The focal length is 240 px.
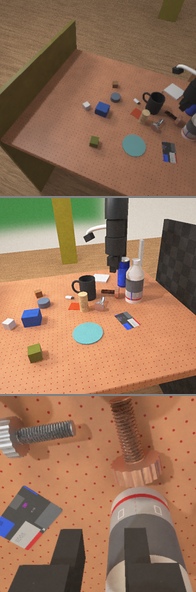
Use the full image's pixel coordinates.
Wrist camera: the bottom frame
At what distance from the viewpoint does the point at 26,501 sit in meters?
0.29

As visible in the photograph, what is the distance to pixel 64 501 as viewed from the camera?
0.936 feet

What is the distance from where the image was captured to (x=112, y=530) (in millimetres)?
232

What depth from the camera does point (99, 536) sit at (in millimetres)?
309

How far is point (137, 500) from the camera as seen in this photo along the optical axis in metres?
0.24
